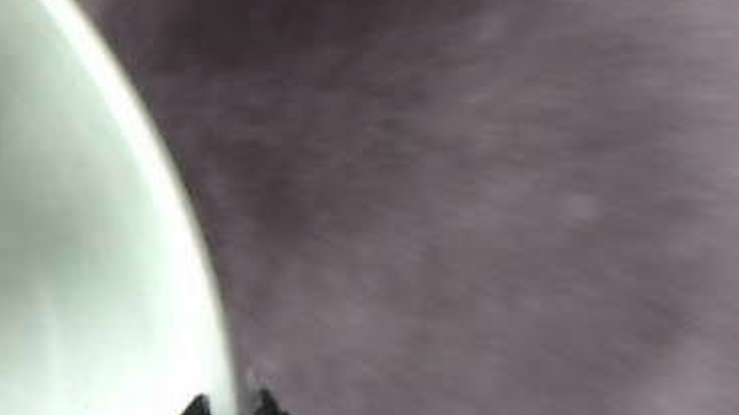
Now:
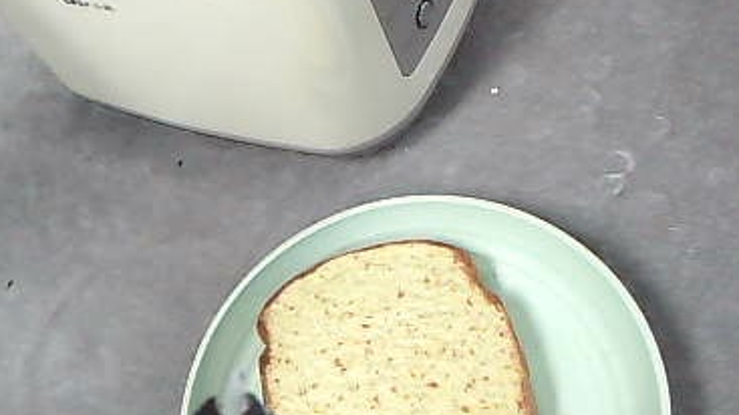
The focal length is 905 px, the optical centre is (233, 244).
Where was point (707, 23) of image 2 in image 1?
out of view
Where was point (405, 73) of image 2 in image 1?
out of view
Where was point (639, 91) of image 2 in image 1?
out of view
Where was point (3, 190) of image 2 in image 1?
out of view
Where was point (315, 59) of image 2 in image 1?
out of view
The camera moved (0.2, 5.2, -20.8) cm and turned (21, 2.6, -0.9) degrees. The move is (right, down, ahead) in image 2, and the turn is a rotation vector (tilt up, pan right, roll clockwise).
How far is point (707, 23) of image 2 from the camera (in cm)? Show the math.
In image 1: out of view, so can't triangulate
Depth: about 43.0 cm
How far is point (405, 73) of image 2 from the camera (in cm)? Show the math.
In image 1: out of view, so can't triangulate
Depth: about 42.8 cm
